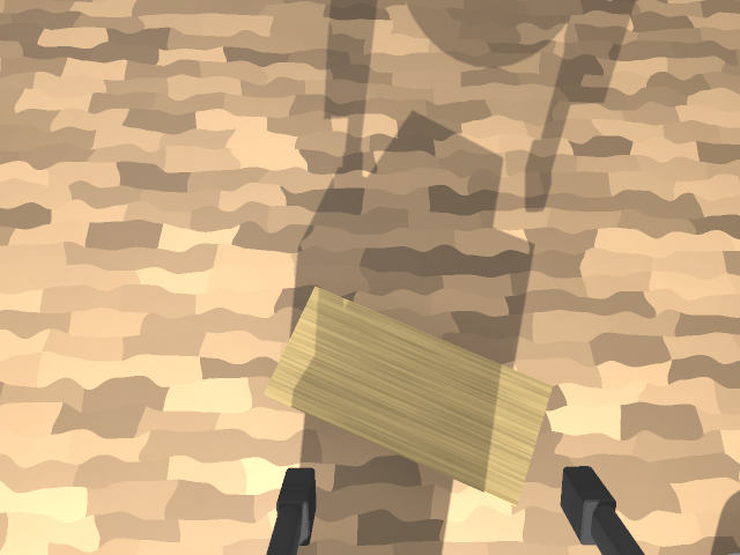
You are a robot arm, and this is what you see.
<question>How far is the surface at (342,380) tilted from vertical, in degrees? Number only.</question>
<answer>90</answer>
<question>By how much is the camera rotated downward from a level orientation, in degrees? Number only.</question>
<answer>73</answer>
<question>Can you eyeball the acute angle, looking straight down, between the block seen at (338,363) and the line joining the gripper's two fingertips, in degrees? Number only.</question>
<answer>23</answer>
